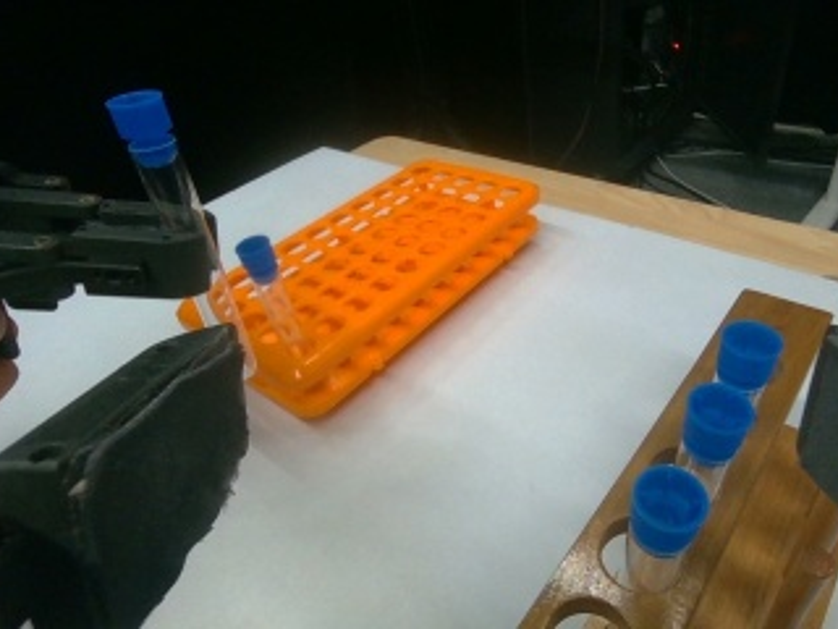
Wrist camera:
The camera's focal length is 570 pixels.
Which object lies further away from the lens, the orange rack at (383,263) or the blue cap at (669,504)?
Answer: I think the orange rack.
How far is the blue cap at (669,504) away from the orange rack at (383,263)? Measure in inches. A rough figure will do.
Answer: About 11 inches, straight-line.
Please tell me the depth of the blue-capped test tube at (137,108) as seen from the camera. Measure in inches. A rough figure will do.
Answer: Its depth is about 7 inches.
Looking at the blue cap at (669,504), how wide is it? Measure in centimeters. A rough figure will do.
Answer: Best guess: 2 centimeters.
